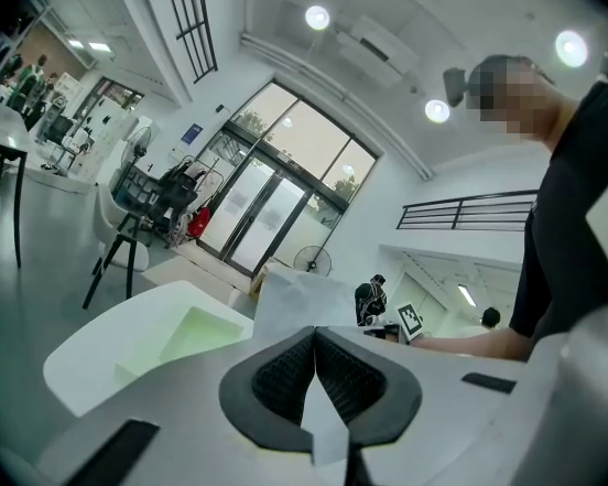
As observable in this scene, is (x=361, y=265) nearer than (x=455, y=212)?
No

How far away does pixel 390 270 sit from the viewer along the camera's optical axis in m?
3.971

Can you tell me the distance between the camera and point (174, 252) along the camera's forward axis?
226.3 cm

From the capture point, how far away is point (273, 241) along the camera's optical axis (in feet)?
11.766

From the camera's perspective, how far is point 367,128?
3.526m

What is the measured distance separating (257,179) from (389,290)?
13.877 feet

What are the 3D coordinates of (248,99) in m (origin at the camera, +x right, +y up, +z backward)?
(-1.342, 3.398, -3.180)

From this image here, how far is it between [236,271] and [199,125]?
10.527 feet

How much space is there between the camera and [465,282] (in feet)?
8.975

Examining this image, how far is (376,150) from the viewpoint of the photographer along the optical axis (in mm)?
3858

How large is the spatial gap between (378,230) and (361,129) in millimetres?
2539

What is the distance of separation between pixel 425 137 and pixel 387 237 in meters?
2.675

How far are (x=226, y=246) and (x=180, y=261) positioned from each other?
1.261m

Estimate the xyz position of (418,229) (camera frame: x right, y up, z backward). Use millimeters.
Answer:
(2357, 289, -3037)

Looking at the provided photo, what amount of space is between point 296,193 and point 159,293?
11.447 feet

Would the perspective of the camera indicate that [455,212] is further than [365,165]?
No

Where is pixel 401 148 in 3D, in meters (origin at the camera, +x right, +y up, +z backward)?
(2.405, 2.395, -3.484)

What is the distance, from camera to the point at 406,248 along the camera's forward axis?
3.089 m

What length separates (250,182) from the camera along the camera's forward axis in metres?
3.428

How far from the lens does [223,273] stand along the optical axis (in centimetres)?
283.2

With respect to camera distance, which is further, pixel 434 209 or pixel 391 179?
pixel 391 179
